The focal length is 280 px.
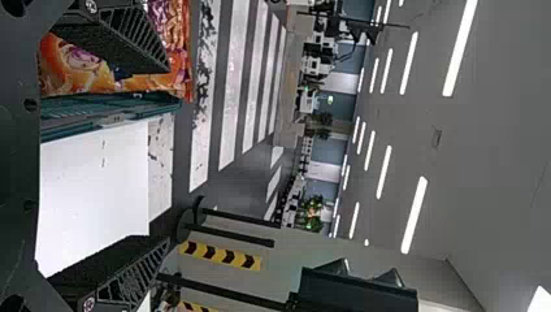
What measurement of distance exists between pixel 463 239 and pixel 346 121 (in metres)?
12.143

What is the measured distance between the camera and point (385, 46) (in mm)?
8923

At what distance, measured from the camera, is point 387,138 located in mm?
6656

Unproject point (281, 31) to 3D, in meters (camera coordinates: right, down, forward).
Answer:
(0.112, -2.416, 5.523)

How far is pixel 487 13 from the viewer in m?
3.092

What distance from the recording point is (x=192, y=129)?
2.558 metres

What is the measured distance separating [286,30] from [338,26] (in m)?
4.105

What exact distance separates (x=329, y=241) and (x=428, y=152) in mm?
2145

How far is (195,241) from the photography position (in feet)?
9.032

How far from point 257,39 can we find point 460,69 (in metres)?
2.703

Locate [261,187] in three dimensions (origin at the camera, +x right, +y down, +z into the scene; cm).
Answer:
(-31.0, 74.9, 637.6)

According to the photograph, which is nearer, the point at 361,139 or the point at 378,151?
the point at 378,151

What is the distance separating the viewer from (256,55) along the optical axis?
4.106 m

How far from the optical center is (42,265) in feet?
1.479

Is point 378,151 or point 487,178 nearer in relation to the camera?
point 487,178

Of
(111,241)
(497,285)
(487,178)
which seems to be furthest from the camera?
(487,178)

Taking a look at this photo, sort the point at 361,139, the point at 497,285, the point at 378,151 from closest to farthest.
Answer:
the point at 497,285 < the point at 378,151 < the point at 361,139

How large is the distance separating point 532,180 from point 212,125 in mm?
2766

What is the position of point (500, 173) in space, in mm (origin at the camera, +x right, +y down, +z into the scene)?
(1947, 164, 2413)

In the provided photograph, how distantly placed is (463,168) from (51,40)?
3552 millimetres

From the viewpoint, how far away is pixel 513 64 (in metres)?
2.490

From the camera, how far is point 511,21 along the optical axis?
2643 mm

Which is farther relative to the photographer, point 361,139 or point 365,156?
point 361,139
